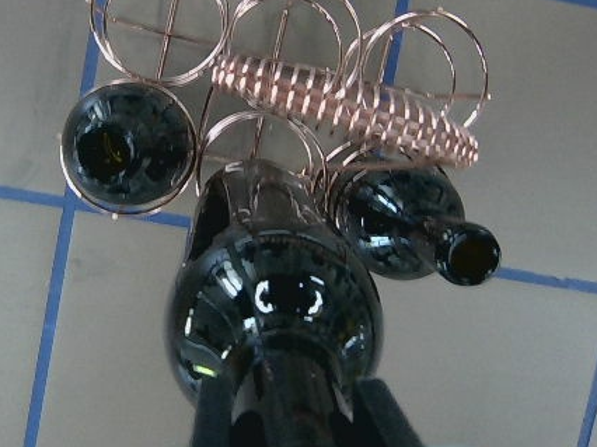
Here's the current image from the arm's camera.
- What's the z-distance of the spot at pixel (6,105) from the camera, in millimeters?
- 488 mm
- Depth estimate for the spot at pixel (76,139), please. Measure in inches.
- 13.8 in
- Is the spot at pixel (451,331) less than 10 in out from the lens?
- No
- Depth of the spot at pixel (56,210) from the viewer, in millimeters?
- 507 mm
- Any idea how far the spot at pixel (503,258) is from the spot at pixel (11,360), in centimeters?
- 41.7 cm
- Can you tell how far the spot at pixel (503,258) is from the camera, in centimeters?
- 57.1 cm
